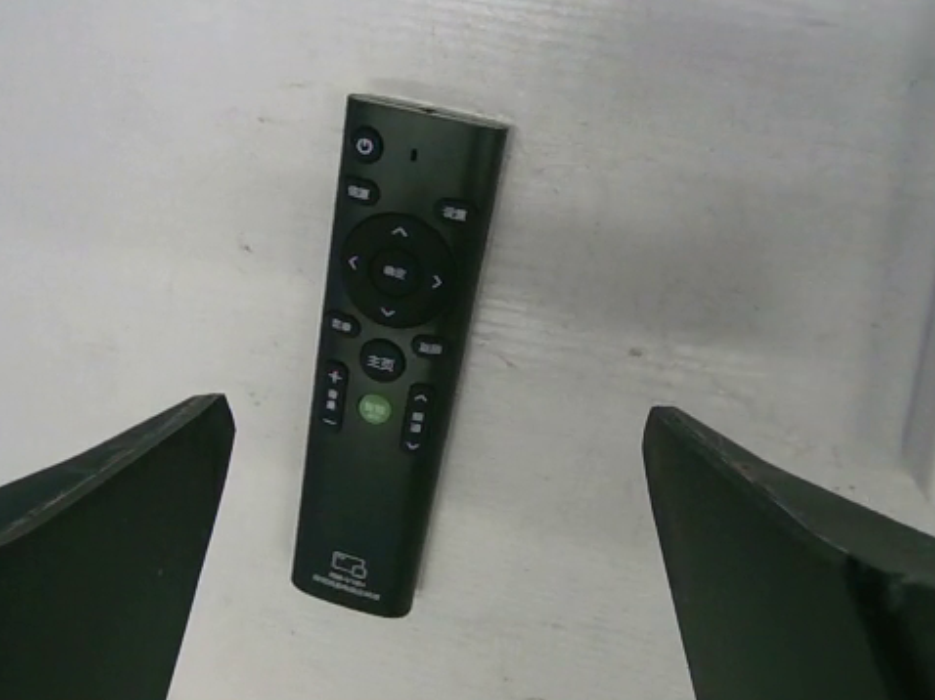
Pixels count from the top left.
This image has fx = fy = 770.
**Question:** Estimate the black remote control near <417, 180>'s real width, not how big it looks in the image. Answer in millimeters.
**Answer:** 38

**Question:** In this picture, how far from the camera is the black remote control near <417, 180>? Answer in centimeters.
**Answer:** 18.4

